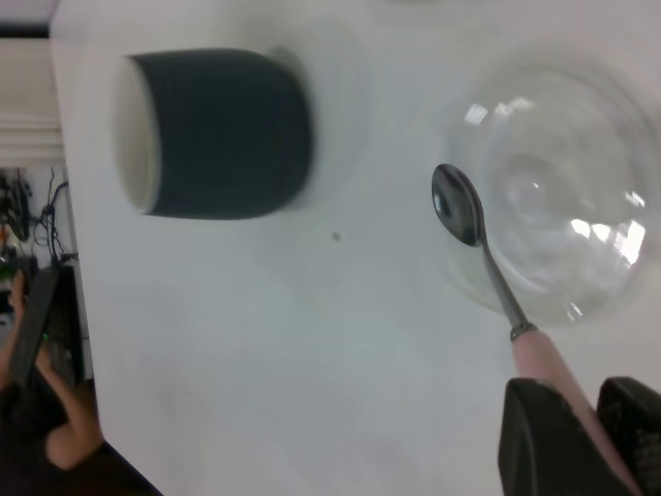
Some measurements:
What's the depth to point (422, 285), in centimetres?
Its depth is about 29.0 cm.

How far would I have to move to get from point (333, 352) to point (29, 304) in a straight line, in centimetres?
I'd say 136.6 cm.

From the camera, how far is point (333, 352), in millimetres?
It's roughly 363 mm from the lens.

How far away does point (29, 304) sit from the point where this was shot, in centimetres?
152.5 cm.

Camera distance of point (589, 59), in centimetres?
It's about 20.4 cm away.

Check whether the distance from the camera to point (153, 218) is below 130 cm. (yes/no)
Yes

